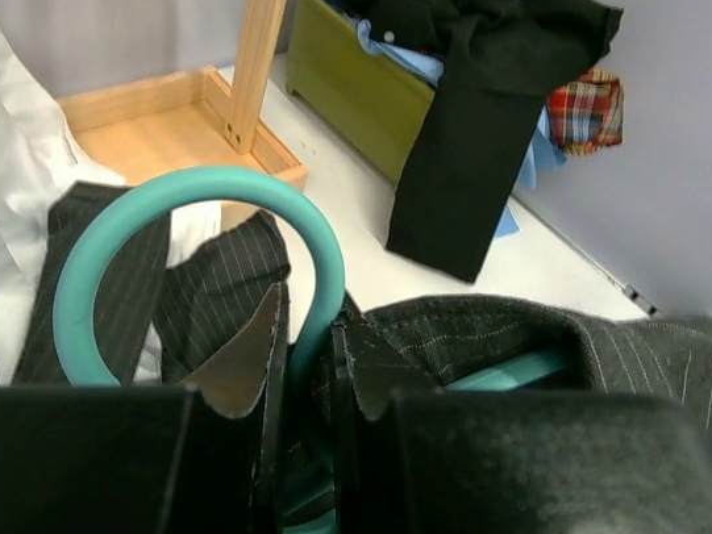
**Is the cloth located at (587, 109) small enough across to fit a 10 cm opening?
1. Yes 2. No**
1.

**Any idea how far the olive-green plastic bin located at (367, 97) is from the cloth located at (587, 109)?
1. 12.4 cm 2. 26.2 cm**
2.

